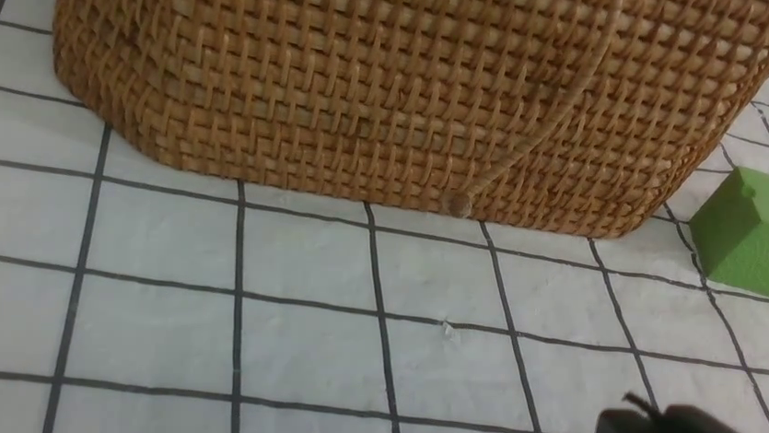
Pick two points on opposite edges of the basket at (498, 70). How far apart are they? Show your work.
Physical span ≈ 24.8 cm
Edge pixels: (58, 77), (766, 77)
Span in pixels = 766 - 58 = 708 px
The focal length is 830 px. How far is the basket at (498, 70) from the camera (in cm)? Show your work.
Depth = focal length × physical span / span in pixels = 830 × 24.8 / 708 = 29.1 cm
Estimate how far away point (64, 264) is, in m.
0.26
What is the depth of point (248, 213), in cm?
29.6
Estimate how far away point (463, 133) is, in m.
0.28
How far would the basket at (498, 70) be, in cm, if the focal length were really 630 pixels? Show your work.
Depth = focal length × physical span / span in pixels = 630 × 24.8 / 708 = 22.1 cm
